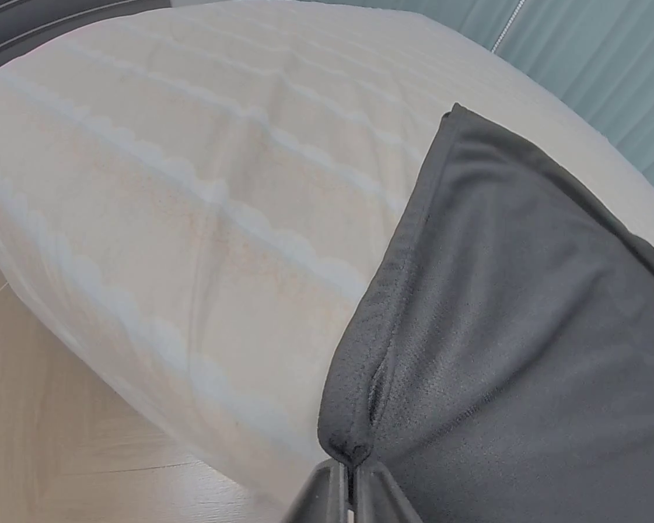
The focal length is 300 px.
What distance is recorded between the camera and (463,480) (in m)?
0.109

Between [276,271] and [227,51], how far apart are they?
0.285 metres

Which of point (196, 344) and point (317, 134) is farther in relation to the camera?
point (317, 134)

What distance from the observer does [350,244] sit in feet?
0.546

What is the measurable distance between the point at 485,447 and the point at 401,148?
0.733 feet

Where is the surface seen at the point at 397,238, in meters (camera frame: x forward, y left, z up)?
(0.175, -0.041, 0.014)

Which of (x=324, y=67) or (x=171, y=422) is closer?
(x=171, y=422)

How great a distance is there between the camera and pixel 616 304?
20.0 cm

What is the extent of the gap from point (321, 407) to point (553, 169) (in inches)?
13.42

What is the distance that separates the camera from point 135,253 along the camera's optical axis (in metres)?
0.136

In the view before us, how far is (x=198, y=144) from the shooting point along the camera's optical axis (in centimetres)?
18.4

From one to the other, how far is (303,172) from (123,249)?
11.3 cm

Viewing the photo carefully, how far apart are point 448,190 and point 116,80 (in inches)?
11.40

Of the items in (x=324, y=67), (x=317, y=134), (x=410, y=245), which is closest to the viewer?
(x=410, y=245)

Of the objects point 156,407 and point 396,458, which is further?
point 156,407

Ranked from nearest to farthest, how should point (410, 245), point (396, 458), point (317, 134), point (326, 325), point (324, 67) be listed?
1. point (396, 458)
2. point (326, 325)
3. point (410, 245)
4. point (317, 134)
5. point (324, 67)

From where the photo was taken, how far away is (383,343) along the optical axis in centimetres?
12.8

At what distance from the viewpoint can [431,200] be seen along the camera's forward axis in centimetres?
20.3

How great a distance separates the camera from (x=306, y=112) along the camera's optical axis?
239 mm

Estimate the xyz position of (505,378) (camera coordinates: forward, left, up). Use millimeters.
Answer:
(140, -98, -61)

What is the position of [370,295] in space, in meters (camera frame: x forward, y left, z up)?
(0.147, -0.021, -0.017)

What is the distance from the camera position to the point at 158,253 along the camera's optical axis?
0.453ft

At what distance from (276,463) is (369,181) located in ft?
0.581
